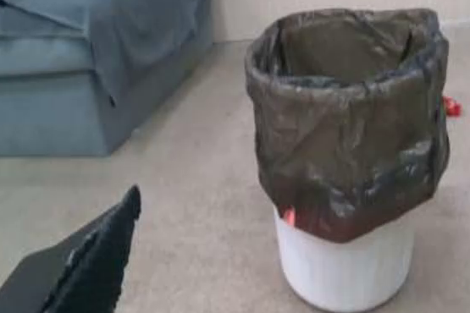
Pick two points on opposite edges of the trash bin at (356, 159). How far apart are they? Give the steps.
Physical span ≈ 23.3 cm
Endpoints: (257, 161), (447, 159)
Apparent span = √((447 − 257)² + (161 − 159)²) = 190 px
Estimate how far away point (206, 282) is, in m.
0.630
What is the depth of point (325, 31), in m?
0.626
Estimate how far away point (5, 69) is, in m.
1.020
